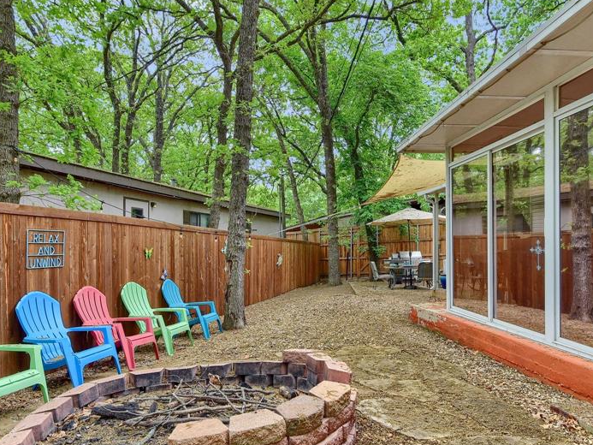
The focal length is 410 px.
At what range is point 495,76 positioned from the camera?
11.4 ft

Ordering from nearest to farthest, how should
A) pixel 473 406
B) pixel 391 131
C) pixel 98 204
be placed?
1. pixel 473 406
2. pixel 98 204
3. pixel 391 131

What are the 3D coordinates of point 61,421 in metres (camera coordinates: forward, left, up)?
(2.31, 1.34, -1.14)

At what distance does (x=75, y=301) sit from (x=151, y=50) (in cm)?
1268

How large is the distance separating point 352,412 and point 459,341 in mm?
3017

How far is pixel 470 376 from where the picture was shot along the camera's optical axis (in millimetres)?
3587

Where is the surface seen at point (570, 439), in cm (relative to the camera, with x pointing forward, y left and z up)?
(233, -162, -129)

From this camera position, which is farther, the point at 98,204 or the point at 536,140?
the point at 98,204

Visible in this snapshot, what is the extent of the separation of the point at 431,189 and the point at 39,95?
6.65 metres

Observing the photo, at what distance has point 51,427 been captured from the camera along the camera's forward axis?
7.23ft

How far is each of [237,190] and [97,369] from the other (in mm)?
3089

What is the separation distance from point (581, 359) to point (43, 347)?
4383 millimetres

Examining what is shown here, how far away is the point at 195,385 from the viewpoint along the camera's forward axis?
288 centimetres

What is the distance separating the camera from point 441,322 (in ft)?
17.4

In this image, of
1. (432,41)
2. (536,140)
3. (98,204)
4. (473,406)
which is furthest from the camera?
(432,41)

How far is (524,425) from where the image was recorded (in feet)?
8.33

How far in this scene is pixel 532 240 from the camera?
157 inches

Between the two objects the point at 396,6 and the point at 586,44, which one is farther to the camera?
the point at 396,6

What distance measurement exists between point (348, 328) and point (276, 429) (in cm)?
408

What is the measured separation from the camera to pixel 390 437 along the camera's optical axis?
2393mm

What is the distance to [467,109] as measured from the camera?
14.3 ft

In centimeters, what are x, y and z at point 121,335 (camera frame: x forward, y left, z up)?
(407, 176, -113)
